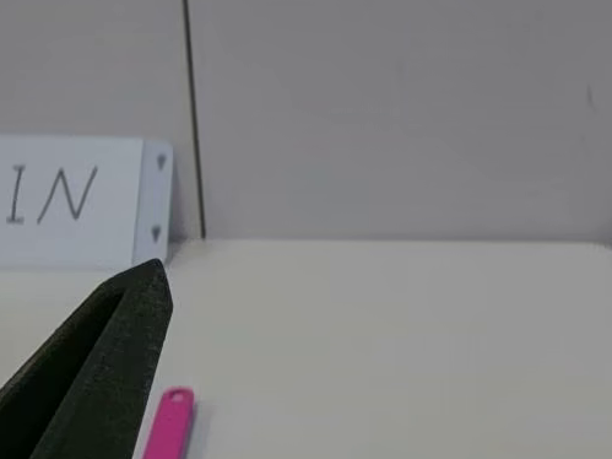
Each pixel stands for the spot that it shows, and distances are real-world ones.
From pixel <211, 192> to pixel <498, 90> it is 27.4 centimeters.
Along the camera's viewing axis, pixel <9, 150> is 74.2 centimeters out.
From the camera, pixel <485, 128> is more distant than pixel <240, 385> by 18.7 centimeters.
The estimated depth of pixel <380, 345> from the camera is 57.3 centimeters.
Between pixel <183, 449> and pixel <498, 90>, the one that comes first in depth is pixel <183, 449>.
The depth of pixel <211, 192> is 75.5 centimeters.
